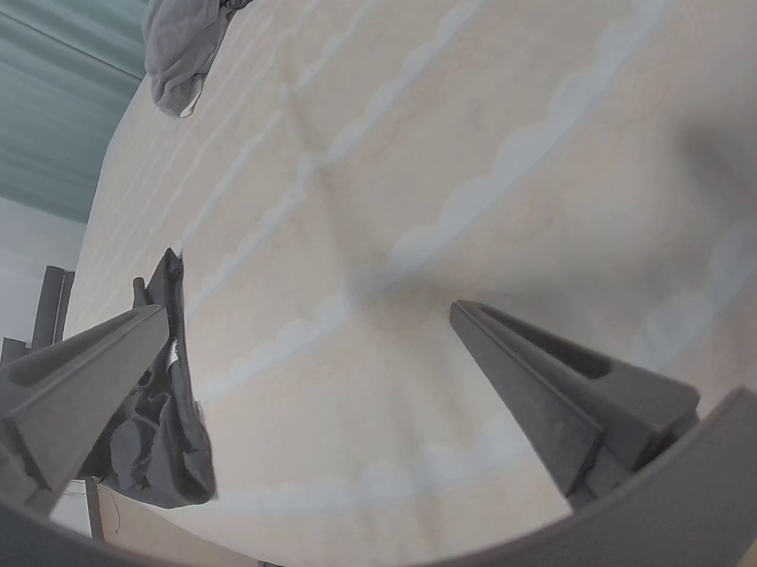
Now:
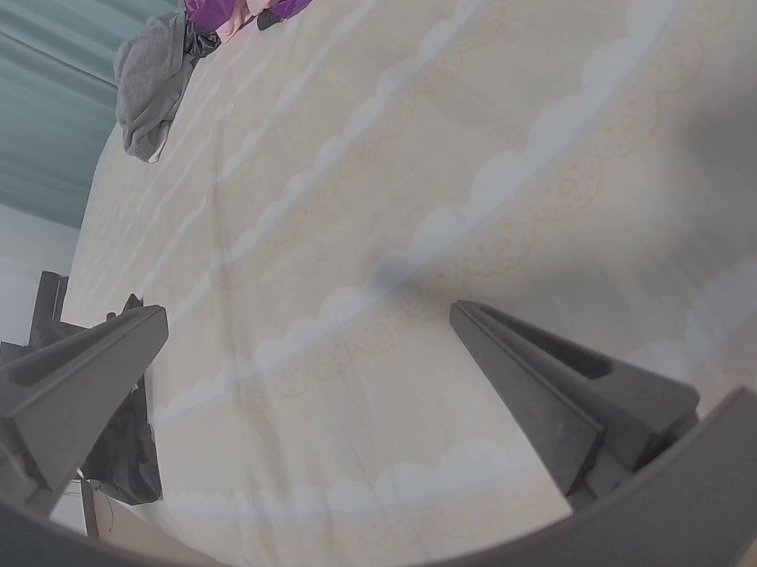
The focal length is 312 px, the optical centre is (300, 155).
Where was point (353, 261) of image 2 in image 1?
[528, 96]
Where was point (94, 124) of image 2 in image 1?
[103, 117]
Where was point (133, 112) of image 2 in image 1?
[166, 62]
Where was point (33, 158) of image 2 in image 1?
[40, 149]
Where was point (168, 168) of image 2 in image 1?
[208, 114]
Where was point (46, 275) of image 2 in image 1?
[50, 270]
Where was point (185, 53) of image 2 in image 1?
[221, 6]
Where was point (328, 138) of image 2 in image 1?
[451, 6]
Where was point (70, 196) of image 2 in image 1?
[77, 188]
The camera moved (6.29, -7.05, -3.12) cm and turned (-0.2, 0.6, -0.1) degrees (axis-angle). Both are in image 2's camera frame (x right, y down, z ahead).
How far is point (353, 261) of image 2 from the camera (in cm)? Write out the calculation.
Same point in image 1: (528, 96)
Lens distortion: too large to triangulate
Estimated depth ~ 13.5 cm
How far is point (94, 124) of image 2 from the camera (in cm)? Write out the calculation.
Same point in image 1: (103, 117)
Lens distortion: too large to triangulate
Estimated depth ~ 175.1 cm
